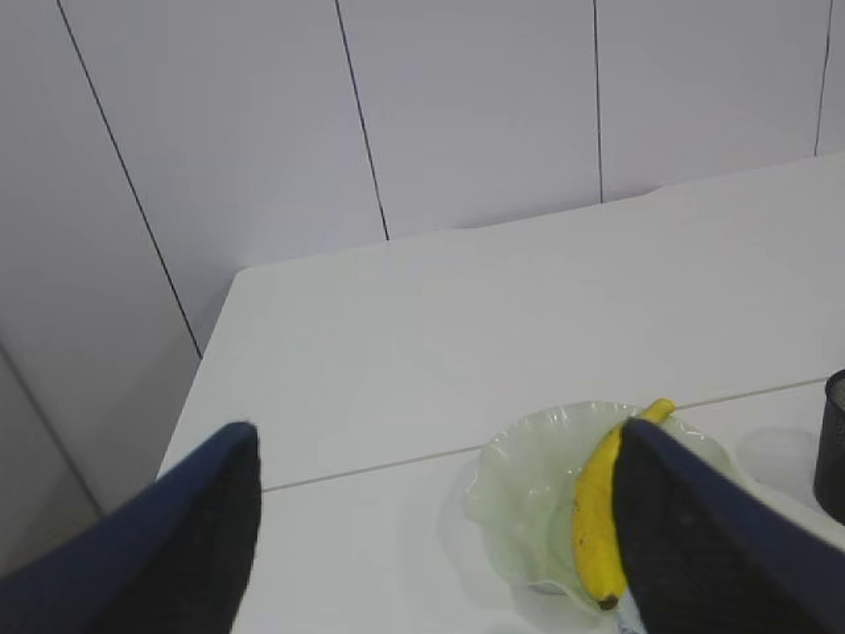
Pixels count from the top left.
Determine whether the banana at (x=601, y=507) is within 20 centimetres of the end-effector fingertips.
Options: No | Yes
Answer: No
